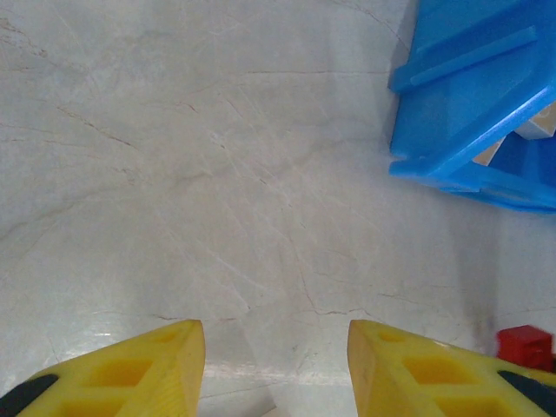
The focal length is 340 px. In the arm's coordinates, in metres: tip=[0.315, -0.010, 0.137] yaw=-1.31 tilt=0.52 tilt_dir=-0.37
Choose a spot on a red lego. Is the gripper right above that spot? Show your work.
Red lego: at (524, 345)
Going straight down, the gripper lands at: (210, 261)
Gap right in the picture ≈ 0.226 m
Gap up in the picture ≈ -0.074 m
Picture right, in the arm's axes = (cos(yaw), sin(yaw)) = (cos(-1.31), sin(-1.31)) = (0.258, -0.966)
Picture up, in the arm's axes = (-sin(yaw), cos(yaw)) = (0.966, 0.258)
Move = gap right × picture right + gap up × picture up = 0.226 × (0.258, -0.966) + (-0.074) × (0.966, 0.258) = (-0.013, -0.237) m
Goal = tip + move = (0.315, -0.010) + (-0.013, -0.237) = (0.302, -0.247) m
Distance to move = √((-0.013)² + (-0.237)²) = 0.237 m
Lined up (within 0.02 m)? 0.237 ≥ 0.02, so no
